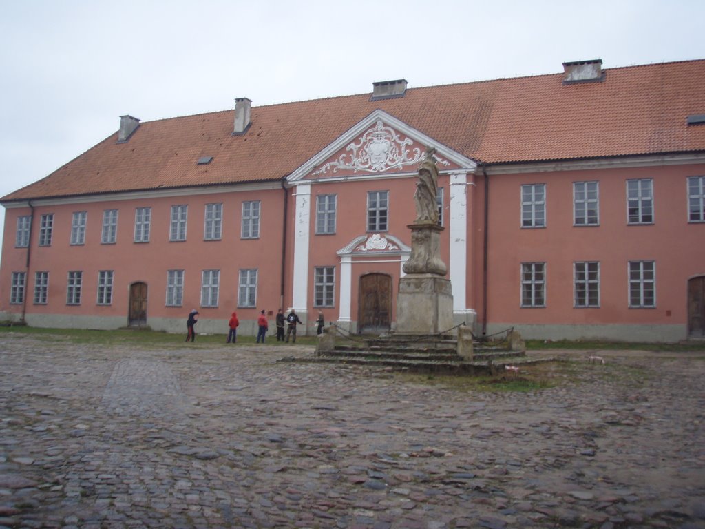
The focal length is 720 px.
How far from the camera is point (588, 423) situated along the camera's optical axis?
8.85 meters

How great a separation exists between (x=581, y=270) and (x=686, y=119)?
6.85 m

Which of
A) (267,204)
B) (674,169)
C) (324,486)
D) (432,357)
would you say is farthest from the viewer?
(267,204)

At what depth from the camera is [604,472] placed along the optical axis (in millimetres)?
6348

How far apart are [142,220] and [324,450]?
3071 centimetres

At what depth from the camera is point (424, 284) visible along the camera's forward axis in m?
17.7

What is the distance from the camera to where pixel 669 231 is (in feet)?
86.2

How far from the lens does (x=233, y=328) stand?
88.4 feet

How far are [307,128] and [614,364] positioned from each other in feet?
69.1

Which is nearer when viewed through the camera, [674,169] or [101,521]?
[101,521]

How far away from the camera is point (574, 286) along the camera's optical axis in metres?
27.3

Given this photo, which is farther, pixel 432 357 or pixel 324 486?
pixel 432 357

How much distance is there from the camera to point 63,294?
37250 millimetres

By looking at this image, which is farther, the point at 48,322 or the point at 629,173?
the point at 48,322

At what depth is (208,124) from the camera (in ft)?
125

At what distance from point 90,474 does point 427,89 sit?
99.5ft

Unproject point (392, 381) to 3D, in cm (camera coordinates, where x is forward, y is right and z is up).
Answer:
(1328, 73, -214)

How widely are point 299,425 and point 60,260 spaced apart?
3271 centimetres

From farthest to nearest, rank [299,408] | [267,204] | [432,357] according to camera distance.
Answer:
[267,204]
[432,357]
[299,408]

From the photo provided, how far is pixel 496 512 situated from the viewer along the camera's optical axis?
5.23 metres

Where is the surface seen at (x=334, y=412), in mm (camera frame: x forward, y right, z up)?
(9477, -230, -1932)

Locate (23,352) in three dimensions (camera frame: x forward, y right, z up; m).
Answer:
(19.16, -8.71, -2.32)

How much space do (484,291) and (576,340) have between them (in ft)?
13.0
